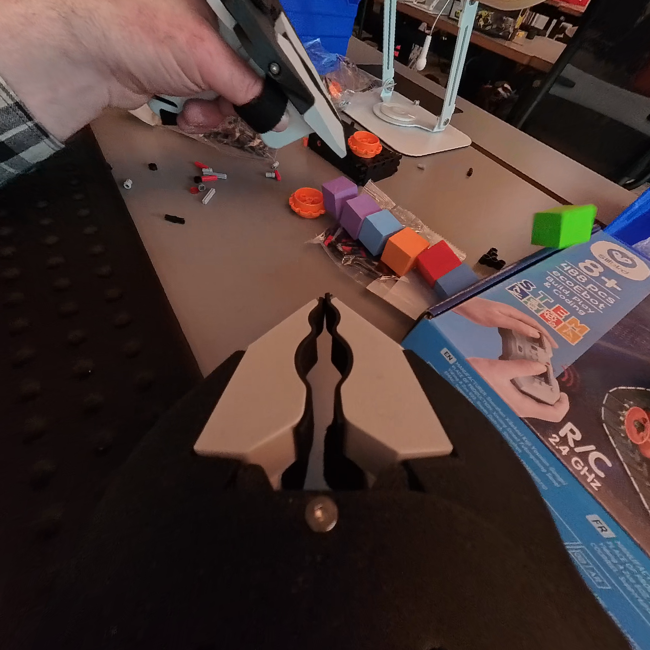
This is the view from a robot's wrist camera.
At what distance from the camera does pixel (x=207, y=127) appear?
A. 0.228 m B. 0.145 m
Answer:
A
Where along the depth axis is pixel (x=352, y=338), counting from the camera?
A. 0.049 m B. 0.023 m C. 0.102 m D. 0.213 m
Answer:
C
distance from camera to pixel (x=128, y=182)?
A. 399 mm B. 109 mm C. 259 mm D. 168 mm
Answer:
C
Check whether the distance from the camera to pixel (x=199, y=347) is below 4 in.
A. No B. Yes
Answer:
A
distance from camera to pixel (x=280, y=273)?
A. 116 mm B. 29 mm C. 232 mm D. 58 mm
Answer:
C
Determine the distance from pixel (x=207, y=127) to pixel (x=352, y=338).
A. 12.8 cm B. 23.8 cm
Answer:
B
